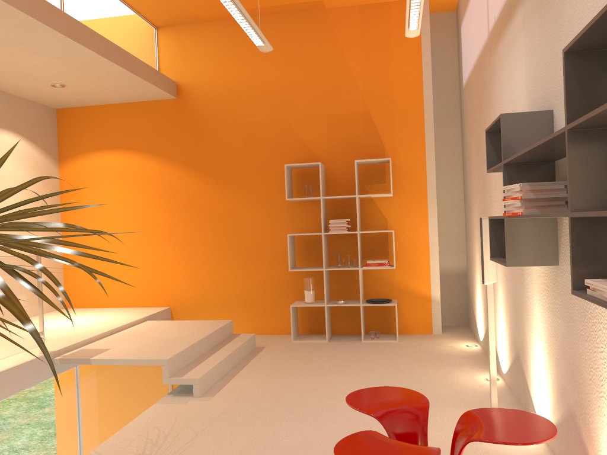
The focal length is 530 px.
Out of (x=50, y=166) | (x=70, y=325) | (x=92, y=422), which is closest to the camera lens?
(x=92, y=422)

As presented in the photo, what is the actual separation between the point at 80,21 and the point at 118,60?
1.53 feet

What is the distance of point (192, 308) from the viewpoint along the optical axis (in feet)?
21.4

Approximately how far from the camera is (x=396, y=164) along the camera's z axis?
6.07 metres

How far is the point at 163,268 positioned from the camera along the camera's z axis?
659 centimetres

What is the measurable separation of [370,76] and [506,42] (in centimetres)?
258

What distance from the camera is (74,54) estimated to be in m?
4.80

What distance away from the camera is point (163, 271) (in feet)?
21.6

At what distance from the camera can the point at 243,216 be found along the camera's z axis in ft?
21.0

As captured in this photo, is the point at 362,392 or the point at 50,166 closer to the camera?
the point at 362,392

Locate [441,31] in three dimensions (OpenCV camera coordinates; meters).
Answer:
(1.70, -2.40, 6.45)

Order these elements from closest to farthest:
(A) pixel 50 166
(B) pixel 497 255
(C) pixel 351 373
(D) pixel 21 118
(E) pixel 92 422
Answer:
(B) pixel 497 255 → (C) pixel 351 373 → (E) pixel 92 422 → (D) pixel 21 118 → (A) pixel 50 166

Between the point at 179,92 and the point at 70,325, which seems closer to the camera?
the point at 70,325

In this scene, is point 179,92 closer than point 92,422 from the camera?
No

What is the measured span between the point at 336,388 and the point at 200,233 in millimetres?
3018

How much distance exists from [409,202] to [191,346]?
116 inches

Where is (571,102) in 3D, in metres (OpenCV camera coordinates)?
(0.85, -0.40, 1.68)

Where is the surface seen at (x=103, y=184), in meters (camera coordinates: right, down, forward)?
(-2.56, -0.55, 6.72)

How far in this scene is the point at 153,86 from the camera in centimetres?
597

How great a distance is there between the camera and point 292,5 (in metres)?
6.05

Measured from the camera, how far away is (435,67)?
255 inches

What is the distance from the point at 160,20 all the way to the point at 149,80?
40.1 inches

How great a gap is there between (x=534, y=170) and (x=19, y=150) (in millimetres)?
5688
